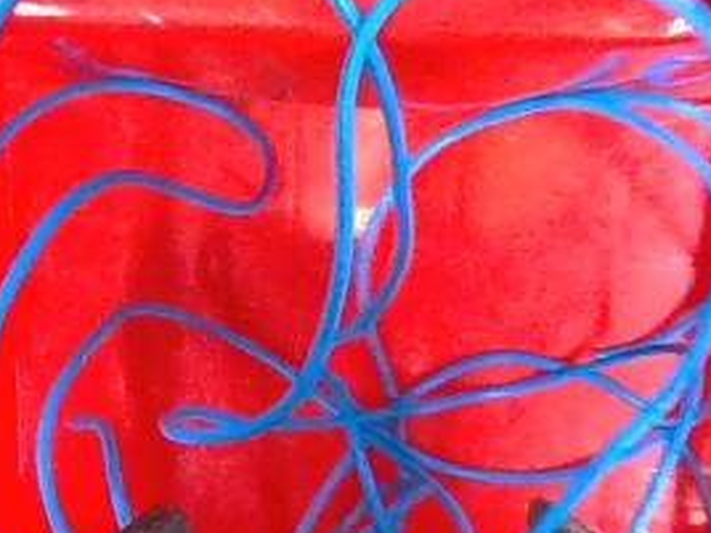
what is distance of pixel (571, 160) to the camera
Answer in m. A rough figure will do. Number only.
0.19
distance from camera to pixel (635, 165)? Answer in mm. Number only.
194
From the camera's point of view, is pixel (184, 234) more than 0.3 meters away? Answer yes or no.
no
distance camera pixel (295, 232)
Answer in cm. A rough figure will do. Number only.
20
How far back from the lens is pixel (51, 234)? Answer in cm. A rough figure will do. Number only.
20
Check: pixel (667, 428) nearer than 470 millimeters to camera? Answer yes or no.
yes
